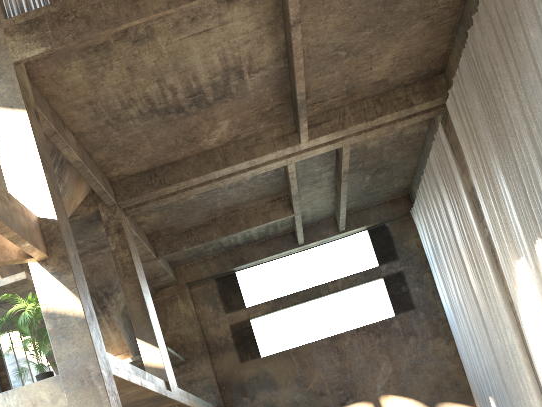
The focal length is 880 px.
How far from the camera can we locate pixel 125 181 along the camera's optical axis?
835 inches

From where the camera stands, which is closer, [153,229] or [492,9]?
[492,9]

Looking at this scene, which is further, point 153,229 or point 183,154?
point 153,229

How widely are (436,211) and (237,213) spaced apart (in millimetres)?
5751

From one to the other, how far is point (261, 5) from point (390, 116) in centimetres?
617

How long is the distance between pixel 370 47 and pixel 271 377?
13.5 meters

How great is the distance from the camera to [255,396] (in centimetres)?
2886

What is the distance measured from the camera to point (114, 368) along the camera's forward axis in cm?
1367

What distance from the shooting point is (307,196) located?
2699 cm

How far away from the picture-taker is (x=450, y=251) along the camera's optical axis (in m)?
25.2

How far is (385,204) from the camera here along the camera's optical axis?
30.1 meters

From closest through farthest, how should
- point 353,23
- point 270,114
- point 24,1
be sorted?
point 24,1 < point 353,23 < point 270,114

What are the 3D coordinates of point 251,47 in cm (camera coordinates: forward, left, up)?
(1734, 37, 283)

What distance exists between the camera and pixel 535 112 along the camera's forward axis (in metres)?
15.4

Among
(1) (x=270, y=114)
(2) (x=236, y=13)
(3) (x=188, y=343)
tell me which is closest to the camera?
(2) (x=236, y=13)

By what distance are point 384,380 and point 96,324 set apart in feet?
56.1

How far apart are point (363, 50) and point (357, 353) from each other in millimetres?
12874

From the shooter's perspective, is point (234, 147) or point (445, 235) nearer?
point (234, 147)

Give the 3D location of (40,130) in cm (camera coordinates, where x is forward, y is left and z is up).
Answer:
(1434, 364, 112)

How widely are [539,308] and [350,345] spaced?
1180 cm

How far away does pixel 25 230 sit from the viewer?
40.5ft

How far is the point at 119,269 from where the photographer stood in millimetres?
20612

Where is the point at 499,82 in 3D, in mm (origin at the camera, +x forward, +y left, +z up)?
(16901, -4144, 2126)
